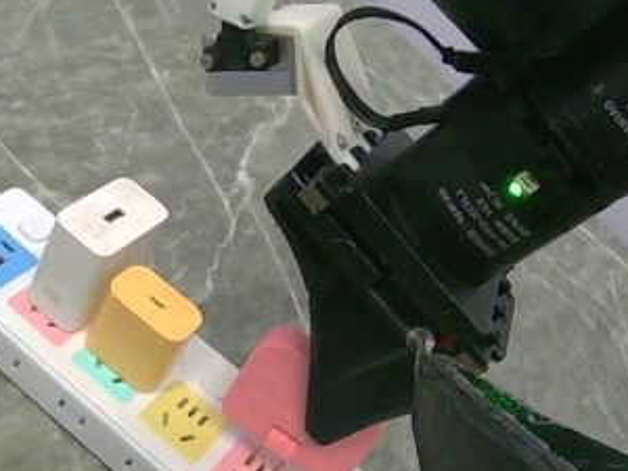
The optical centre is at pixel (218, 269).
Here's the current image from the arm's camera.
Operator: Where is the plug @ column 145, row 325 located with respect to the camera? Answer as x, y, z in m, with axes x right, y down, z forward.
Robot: (-0.033, 0.025, 0.364)
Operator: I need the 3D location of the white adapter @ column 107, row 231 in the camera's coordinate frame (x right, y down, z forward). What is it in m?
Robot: (-0.050, -0.017, 0.371)
